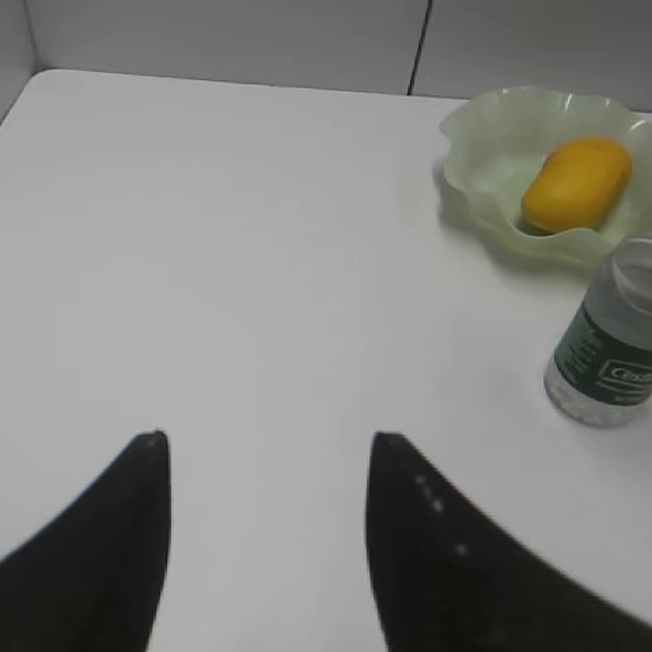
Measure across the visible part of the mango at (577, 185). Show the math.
True size ≈ 6.2 cm
Edges: (544, 165), (612, 207)
Size in pixels = √((612 - 544)² + (207 - 165)²) = 80 px
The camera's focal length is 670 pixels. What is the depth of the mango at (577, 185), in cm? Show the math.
Depth = focal length × true size / size in pixels = 670 × 6.2 / 80 = 51.9 cm
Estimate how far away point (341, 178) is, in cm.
59.8
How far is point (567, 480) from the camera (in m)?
0.40
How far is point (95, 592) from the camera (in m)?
0.07
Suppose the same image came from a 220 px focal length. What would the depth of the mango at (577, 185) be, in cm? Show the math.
Depth = focal length × true size / size in pixels = 220 × 6.2 / 80 = 17.1 cm
